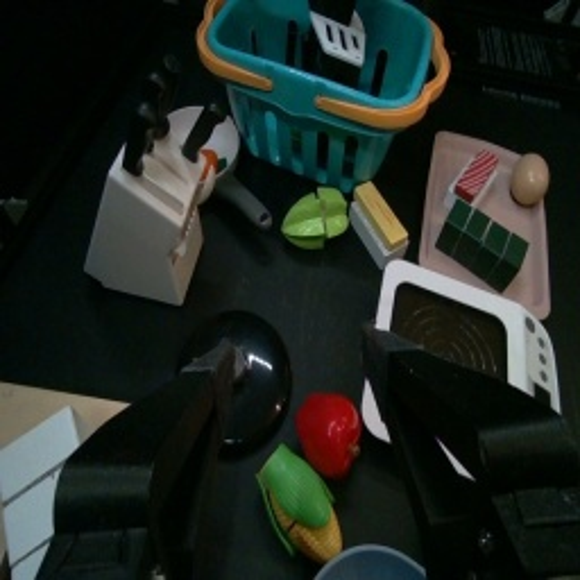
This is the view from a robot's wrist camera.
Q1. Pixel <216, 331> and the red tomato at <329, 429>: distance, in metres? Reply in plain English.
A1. From pixel <216, 331> to the red tomato at <329, 429> it is 0.137 m.

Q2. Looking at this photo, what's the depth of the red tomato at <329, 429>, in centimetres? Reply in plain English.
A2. The red tomato at <329, 429> sits 28.0 cm from the camera.

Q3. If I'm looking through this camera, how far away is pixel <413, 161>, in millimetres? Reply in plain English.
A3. The depth of pixel <413, 161> is 481 mm.

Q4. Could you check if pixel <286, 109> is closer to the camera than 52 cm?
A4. yes

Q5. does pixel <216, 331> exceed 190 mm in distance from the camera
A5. yes

